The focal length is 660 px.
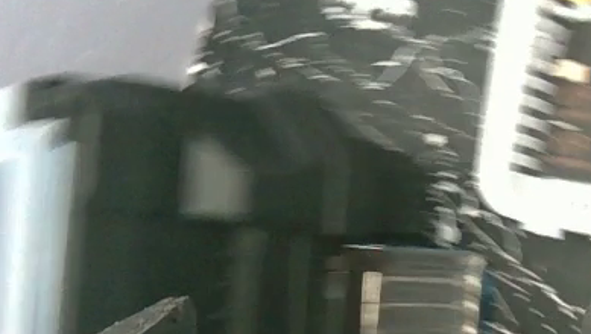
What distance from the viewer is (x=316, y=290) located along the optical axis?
279 millimetres

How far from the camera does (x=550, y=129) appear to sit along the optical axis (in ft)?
1.08

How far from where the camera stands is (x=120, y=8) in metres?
0.52

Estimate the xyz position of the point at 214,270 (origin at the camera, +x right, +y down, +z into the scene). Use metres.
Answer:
(-0.030, 0.041, 0.260)

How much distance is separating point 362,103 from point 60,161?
225 millimetres

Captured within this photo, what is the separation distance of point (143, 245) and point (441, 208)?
0.19 m

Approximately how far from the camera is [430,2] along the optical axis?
403mm

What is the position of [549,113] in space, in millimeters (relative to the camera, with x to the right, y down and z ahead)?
(132, -28, 331)

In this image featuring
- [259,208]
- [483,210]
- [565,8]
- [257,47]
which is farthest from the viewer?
[257,47]

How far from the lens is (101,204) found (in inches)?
9.38

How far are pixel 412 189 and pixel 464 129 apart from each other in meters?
0.05

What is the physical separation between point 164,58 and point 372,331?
1.085 ft

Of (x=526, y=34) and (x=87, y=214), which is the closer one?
(x=87, y=214)

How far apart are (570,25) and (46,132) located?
25.0cm

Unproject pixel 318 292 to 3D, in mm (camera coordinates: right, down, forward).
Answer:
(10, 54, 279)

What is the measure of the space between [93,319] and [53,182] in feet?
0.16

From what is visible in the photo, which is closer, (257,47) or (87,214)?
(87,214)

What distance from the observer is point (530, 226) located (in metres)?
0.33

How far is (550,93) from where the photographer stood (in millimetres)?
330

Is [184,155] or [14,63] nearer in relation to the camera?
[184,155]

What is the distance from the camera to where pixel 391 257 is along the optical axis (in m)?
0.30

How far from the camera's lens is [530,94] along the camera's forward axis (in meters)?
0.33

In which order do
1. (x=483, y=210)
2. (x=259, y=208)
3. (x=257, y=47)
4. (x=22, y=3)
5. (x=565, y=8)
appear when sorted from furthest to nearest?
1. (x=257, y=47)
2. (x=22, y=3)
3. (x=483, y=210)
4. (x=565, y=8)
5. (x=259, y=208)
